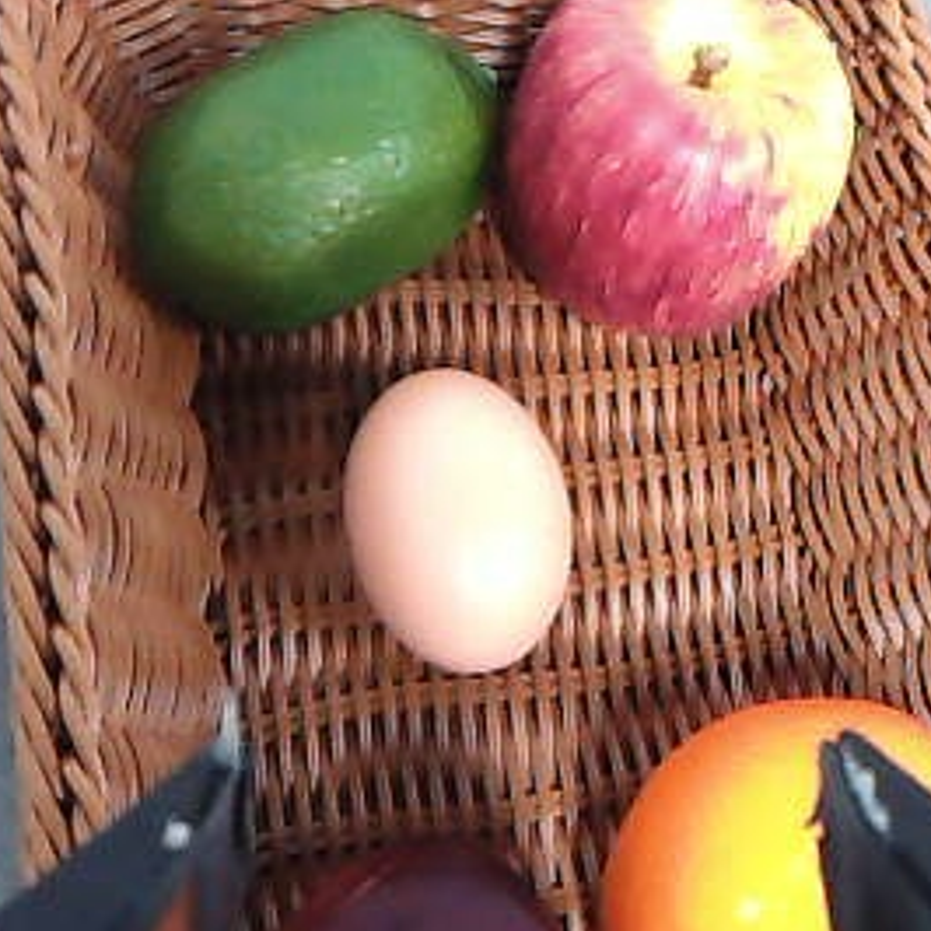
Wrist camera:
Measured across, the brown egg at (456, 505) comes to 1.7 inches.
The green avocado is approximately 2.0 inches in width.
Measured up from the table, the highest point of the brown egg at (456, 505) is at 2.0 inches.
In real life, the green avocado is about 3.2 inches long.
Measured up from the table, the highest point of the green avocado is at 2.7 inches.
